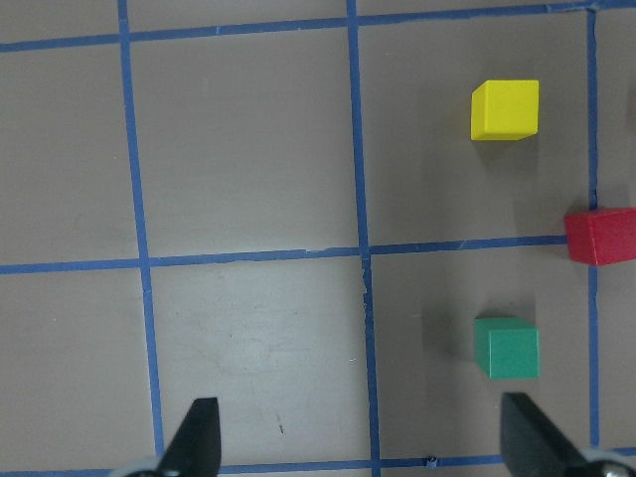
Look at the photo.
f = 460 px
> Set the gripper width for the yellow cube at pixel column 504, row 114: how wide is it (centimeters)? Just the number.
6.2
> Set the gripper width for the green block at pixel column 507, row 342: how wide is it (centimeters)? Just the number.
6.3
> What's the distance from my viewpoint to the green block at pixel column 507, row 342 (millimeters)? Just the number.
446
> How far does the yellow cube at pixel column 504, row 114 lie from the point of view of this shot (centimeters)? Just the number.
43.2
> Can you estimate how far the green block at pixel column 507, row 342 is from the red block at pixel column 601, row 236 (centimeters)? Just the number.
13.5
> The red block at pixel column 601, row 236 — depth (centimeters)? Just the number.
43.7
